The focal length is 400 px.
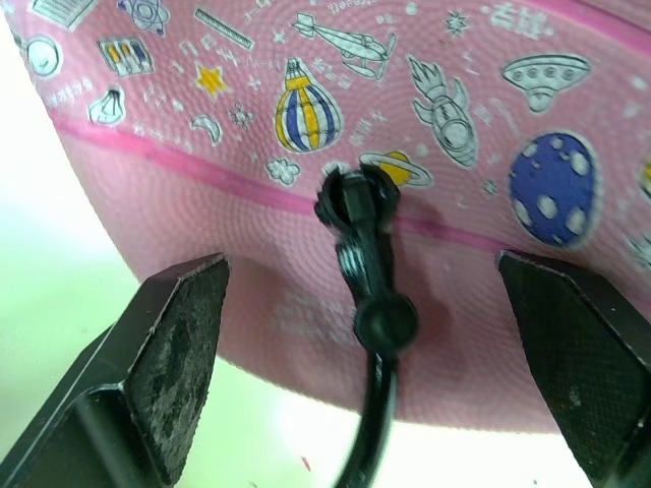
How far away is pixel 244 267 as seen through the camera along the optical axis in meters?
0.10

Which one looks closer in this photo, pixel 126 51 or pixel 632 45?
pixel 632 45

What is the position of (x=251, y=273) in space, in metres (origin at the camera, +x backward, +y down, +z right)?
(-0.102, 0.009, -0.019)

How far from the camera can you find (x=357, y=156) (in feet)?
0.34

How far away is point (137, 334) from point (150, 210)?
0.04 meters

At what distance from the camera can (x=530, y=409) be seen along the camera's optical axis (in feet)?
0.30

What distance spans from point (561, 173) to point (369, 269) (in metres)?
0.04

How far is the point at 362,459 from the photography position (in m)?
0.09

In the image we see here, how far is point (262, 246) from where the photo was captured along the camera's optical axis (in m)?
0.10

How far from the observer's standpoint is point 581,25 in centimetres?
7.3

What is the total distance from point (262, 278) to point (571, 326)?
0.07 m

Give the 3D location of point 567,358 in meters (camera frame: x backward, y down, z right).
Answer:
(-0.072, 0.022, 0.045)

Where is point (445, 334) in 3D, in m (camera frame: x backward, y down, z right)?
(-0.098, 0.023, 0.030)

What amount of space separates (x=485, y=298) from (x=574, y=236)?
0.080ft

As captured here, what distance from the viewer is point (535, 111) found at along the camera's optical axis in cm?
8.1

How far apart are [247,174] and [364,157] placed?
30 mm

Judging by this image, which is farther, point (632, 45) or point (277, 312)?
point (277, 312)

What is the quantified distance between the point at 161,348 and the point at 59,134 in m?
0.06

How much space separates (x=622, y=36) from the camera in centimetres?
7.1

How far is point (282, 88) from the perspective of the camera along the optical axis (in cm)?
10.2

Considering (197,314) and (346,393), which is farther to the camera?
(346,393)
